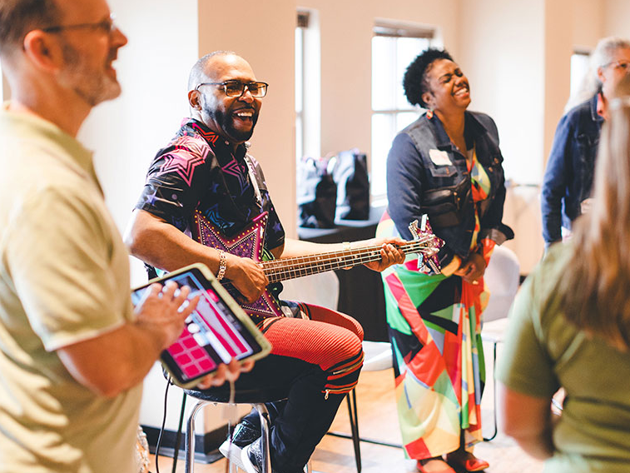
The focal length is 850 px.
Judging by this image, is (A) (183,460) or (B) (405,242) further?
(A) (183,460)

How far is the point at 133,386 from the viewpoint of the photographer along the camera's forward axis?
1.33 m

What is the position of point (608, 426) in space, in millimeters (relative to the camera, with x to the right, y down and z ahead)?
(404, 261, 1161)

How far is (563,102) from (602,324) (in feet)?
22.1

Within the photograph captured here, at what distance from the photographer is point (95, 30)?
4.27 ft

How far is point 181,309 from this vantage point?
149cm

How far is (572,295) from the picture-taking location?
113 centimetres

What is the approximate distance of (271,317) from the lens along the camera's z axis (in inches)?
90.9

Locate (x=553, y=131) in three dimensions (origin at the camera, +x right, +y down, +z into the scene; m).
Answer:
(2.06, -0.91, 7.34)

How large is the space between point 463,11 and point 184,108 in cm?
465

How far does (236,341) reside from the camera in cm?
158

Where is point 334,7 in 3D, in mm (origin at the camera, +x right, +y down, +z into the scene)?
(129, -1545, 5728)

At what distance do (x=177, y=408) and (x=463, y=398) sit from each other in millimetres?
1155

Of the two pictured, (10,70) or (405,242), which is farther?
(405,242)

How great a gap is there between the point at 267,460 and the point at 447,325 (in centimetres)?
118

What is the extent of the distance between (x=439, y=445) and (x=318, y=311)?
1.07 meters

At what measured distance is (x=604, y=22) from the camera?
409 inches

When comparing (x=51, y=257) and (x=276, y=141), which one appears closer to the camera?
(x=51, y=257)

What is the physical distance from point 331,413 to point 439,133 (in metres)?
1.34

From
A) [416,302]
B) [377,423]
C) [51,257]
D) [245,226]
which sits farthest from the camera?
[377,423]

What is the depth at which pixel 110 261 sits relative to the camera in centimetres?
126

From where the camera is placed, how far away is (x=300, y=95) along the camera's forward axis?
574 cm

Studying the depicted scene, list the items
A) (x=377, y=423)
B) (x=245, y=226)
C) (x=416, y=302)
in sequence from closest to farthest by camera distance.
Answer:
(x=245, y=226)
(x=416, y=302)
(x=377, y=423)
